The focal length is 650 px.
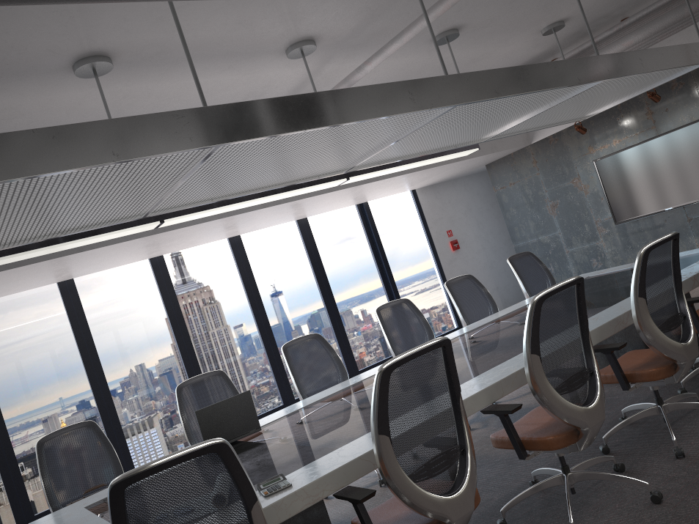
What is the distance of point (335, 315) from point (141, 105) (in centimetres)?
519

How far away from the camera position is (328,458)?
9.81ft

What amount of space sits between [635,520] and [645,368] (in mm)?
990

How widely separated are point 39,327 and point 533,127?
592 cm

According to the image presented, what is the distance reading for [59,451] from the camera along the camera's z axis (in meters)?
4.24

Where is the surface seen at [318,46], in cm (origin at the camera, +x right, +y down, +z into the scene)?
(-25, -174, 523)

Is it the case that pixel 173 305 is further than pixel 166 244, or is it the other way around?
pixel 173 305

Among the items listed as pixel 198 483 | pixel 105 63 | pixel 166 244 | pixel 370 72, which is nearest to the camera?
pixel 198 483

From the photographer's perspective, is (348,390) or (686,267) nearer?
(348,390)

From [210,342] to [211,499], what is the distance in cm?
659

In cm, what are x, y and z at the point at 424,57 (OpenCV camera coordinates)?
(75, -205, 650)

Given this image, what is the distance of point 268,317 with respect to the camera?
9162 millimetres

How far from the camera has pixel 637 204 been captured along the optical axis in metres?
8.69

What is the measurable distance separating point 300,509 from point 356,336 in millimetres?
7228

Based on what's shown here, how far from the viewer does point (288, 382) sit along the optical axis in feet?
29.9

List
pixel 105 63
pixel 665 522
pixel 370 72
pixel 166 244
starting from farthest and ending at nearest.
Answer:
1. pixel 166 244
2. pixel 370 72
3. pixel 105 63
4. pixel 665 522

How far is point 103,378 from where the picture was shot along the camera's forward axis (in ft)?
25.7

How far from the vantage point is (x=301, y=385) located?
5178 millimetres

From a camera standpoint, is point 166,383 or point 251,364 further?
point 251,364

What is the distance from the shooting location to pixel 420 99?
3809 mm

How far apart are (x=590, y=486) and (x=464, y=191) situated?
8.43 metres

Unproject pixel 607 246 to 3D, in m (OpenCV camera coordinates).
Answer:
(3.70, -0.22, 9.35)

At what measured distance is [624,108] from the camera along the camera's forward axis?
340 inches
